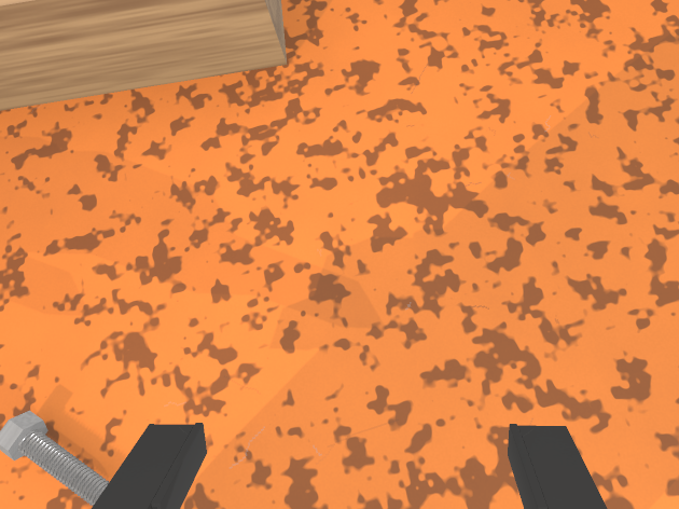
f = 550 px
The separation between the fingertips and the block at (122, 23) measures 16.3 cm.
The fingertips would draw level with the bolt at (49, 455) after a forward move of 1.9 cm.
To center the spot at pixel (583, 80) on the tool axis, the gripper moves 8.3 cm right and 8.9 cm up.
In the gripper's frame, the bolt at (49, 455) sits relative to its pointing line, up or down, at 2.4 cm down.
Relative to my fingers, the bolt at (49, 455) is on my left.
The approach-axis offset between the TCP and the spot at pixel (237, 409) is 3.4 cm.
Compared with the fingertips, the spot at pixel (237, 409) sits off to the side by 4.1 cm left.
